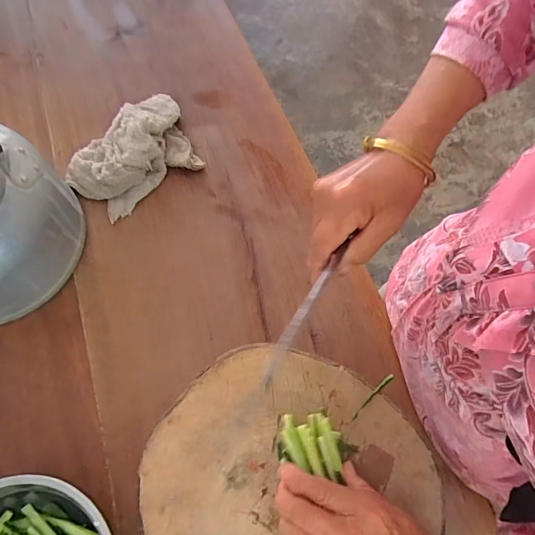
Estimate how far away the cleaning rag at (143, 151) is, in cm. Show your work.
Edge pixels: (67, 183), (180, 112)
Real size ~ 19.6 cm
Apparent size = sqrt((180 - 67)**2 + (183 - 112)**2) = 133 px
Focal length ~ 400 px
Depth = focal length * real size / apparent size = 400 * 19.6 / 133 = 58.9 cm
